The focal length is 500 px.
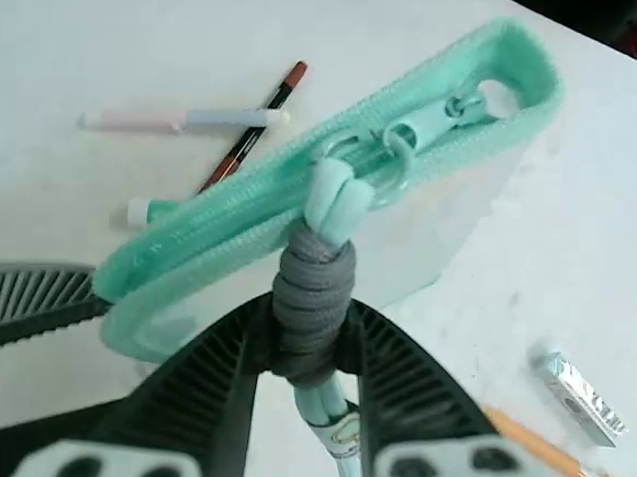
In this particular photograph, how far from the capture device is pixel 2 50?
352 millimetres

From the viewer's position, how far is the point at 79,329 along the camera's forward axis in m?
0.304

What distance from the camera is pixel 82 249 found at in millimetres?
318

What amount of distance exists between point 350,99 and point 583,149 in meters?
0.178

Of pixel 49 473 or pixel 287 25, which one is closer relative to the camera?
pixel 49 473

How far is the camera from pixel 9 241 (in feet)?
1.028

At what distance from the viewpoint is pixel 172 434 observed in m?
0.084

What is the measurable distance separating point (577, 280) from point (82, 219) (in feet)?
1.094

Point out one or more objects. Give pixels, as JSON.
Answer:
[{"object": "shared pouch", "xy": [227, 219]}]

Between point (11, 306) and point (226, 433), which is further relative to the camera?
point (11, 306)

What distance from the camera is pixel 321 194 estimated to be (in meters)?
0.110

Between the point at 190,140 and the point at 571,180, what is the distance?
0.277m

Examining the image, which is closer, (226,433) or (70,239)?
(226,433)

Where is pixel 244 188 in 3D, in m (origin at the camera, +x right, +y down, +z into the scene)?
(-0.019, -0.013, 0.129)

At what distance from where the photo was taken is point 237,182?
0.425 feet

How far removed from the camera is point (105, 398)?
11.65 inches

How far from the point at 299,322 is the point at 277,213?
29 mm

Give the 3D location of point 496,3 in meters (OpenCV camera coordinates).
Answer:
(0.147, -0.194, 0.413)
